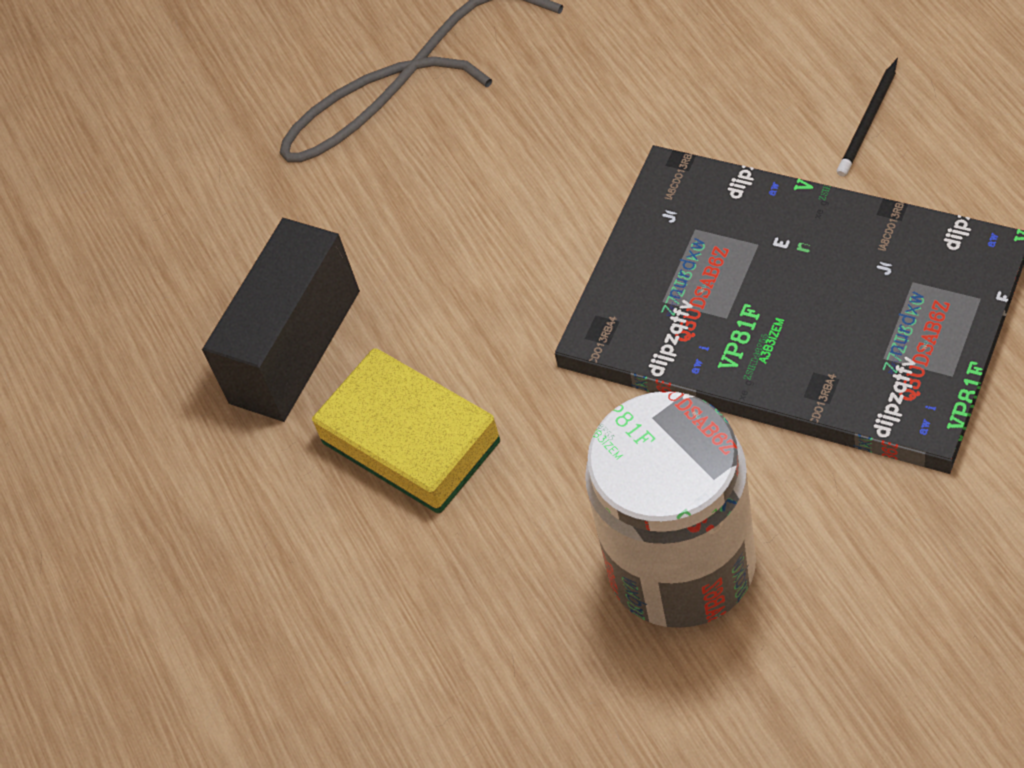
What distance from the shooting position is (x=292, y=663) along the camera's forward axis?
1172mm

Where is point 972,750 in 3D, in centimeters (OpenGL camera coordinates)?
(24.4, -19.4, -108.3)

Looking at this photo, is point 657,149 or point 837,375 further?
point 657,149

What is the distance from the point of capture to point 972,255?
1.23 m

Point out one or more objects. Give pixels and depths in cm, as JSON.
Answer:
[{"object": "block", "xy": [282, 319], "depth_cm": 122.7}, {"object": "book", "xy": [798, 305], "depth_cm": 123.4}]

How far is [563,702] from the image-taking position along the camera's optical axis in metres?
1.13

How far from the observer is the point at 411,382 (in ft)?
4.04

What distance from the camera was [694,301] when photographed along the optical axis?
1.25m

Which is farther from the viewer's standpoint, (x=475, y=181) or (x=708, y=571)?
(x=475, y=181)

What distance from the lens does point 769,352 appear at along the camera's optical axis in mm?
1219

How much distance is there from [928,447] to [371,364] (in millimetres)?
336

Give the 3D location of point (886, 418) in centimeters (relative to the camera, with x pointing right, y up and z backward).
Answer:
(21.7, -2.0, -118.2)

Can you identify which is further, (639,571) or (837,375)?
(837,375)

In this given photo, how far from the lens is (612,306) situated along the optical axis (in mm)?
1254

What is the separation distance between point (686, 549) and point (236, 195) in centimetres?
46.2

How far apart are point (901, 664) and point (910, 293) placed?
0.24 m

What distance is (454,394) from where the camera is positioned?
122.2 centimetres

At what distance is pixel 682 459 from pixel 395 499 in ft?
0.75
